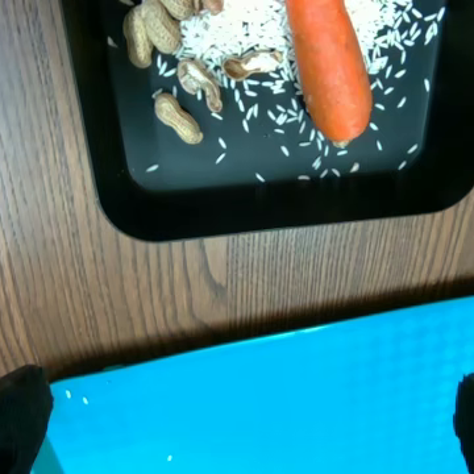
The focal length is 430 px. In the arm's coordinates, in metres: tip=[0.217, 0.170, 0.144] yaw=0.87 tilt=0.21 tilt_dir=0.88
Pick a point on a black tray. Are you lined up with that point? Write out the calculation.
Black tray: pixel (202, 198)
Going straight down, the gripper lands at: (194, 179)
Offset right in the image ≈ 0.004 m
Offset up in the image ≈ -0.009 m
Image right, in the arm's axes = (cos(yaw), sin(yaw)) = (cos(0.87), sin(0.87)) = (0.645, 0.764)
Image up, in the arm's axes = (-sin(yaw), cos(yaw)) = (-0.764, 0.645)
Move = offset right * image right + offset up * image up = 0.004 * (0.645, 0.764) + (-0.009) * (-0.764, 0.645) = (0.009, -0.003) m
New position = tip + move = (0.217, 0.170) + (0.009, -0.003) = (0.226, 0.167) m
Length of the move = sqrt(0.009^2 + (-0.003)^2) = 0.009 m
Lined up (within 0.02 m)? 0.009 < 0.02, so yes
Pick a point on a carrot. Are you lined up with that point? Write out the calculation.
Carrot: pixel (329, 59)
Going straight down, the gripper lands at: (194, 179)
Offset right in the image ≈ 0.059 m
Offset up in the image ≈ 0.062 m
Image right, in the arm's axes = (cos(yaw), sin(yaw)) = (cos(0.87), sin(0.87)) = (0.645, 0.764)
Image up, in the arm's axes = (-sin(yaw), cos(yaw)) = (-0.764, 0.645)
Move = offset right * image right + offset up * image up = 0.059 * (0.645, 0.764) + 0.062 * (-0.764, 0.645) = (-0.009, 0.085) m
New position = tip + move = (0.217, 0.170) + (-0.009, 0.085) = (0.208, 0.255) m
Length of the move = sqrt((-0.009)^2 + 0.085^2) = 0.085 m
Lined up (within 0.02 m)? 0.085 >= 0.02, so no
